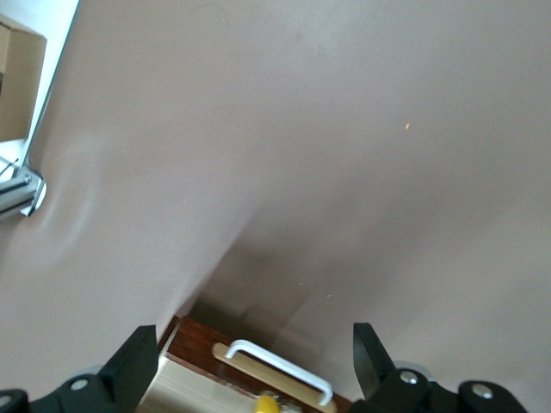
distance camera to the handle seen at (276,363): 18.5 inches
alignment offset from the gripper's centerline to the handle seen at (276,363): right 0.5 inches; down 7.7 inches
